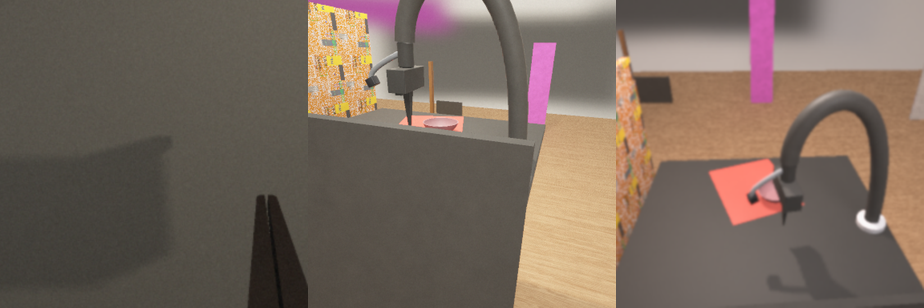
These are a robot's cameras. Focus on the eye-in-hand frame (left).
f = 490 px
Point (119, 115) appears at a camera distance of 21 centimetres.
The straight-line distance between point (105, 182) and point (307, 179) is 9 centimetres.
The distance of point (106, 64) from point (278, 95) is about 7 centimetres.
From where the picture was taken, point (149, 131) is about 21 centimetres away.
